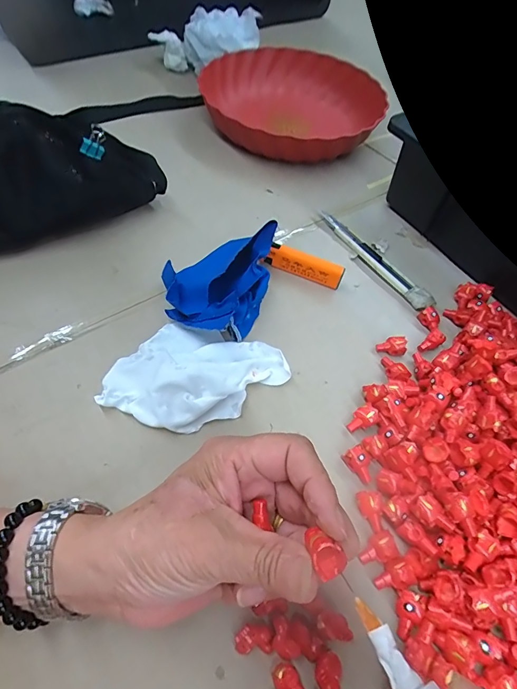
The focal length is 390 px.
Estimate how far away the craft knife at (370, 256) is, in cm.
40.4
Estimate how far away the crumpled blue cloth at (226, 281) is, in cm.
34.7
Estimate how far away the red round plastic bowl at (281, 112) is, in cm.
53.7
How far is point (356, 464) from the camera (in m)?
0.276
